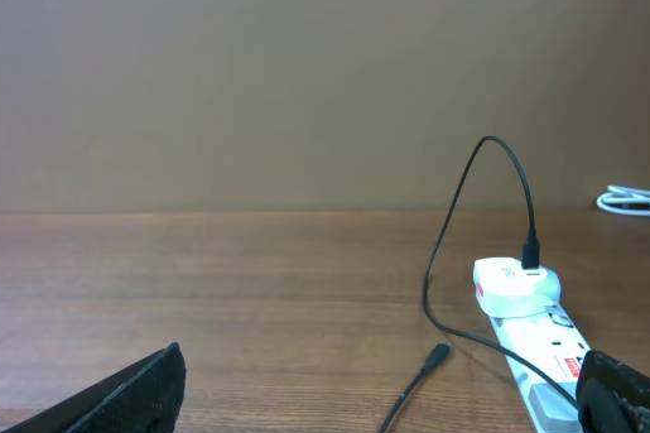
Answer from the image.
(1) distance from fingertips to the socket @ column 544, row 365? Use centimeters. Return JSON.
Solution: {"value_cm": 25.2}
